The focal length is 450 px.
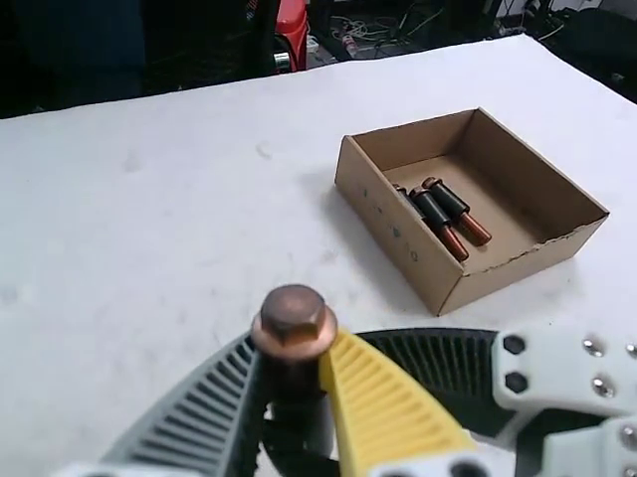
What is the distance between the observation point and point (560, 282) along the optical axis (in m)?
0.350

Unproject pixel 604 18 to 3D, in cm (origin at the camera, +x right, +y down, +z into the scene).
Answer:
(103.1, -80.5, 161.7)

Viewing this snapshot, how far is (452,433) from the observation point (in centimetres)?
8.1

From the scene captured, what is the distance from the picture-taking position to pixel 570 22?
1727mm

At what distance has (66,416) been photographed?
246 millimetres

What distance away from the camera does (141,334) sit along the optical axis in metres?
0.284

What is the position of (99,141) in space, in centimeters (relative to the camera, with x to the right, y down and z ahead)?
(-20.1, -9.0, 41.1)

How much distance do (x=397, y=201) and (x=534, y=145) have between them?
25.0 cm

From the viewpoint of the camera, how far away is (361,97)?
0.508 m

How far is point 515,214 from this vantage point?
398mm

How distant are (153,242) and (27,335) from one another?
0.099 metres

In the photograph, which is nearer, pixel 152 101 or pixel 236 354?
pixel 236 354

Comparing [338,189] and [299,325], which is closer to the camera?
[299,325]

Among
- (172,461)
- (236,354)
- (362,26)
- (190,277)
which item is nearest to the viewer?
(172,461)

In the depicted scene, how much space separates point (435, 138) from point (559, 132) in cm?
18.3

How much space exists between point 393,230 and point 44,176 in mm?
289

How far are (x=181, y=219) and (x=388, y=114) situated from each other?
0.852 ft

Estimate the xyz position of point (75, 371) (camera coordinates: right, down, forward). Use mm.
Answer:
(-143, 77, 264)

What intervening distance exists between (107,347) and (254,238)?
0.126 m

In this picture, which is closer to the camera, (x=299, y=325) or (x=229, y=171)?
(x=299, y=325)

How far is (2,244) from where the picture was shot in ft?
1.056

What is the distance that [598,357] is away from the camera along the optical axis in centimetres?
10.6

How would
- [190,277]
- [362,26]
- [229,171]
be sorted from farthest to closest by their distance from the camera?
[362,26], [229,171], [190,277]
